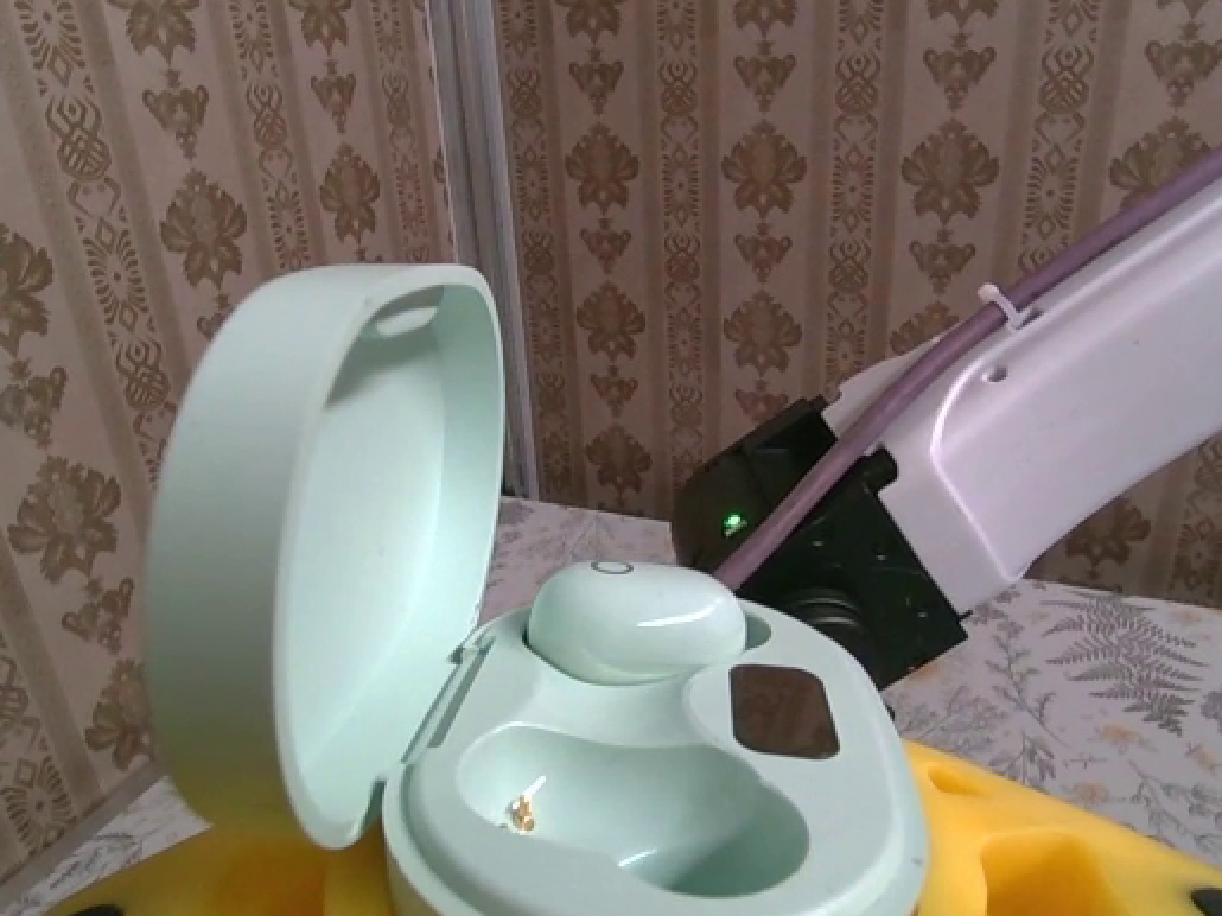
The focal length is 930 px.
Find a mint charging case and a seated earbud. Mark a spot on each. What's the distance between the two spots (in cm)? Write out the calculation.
Mint charging case: at (651, 836), depth ≈ 6.7 cm
Seated earbud: at (632, 618), depth ≈ 8.2 cm
Gap in the image plane ≈ 1.4 cm
Depth gap = 8.2 − 6.7 = 1.5 cm
Total distance = √(gap in the image plane² + depth gap²) = √(1.4² + 1.5²) = 2.1 cm
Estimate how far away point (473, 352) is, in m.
0.094
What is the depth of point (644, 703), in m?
0.076
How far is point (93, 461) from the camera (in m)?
0.532
